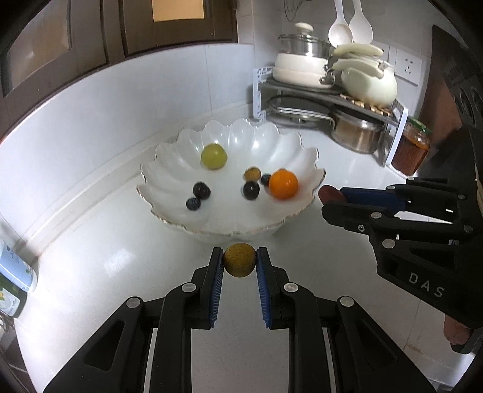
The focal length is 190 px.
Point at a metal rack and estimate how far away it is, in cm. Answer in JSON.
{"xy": [262, 75], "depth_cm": 41.8}
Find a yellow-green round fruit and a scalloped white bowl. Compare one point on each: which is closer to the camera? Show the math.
Yellow-green round fruit: pixel (240, 255), depth ≈ 11.0 cm
Scalloped white bowl: pixel (223, 217), depth ≈ 26.8 cm
Depths: 11.0 < 26.8
Answer: yellow-green round fruit
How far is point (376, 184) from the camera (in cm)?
31.9
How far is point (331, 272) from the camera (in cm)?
20.7
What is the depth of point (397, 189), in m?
0.098
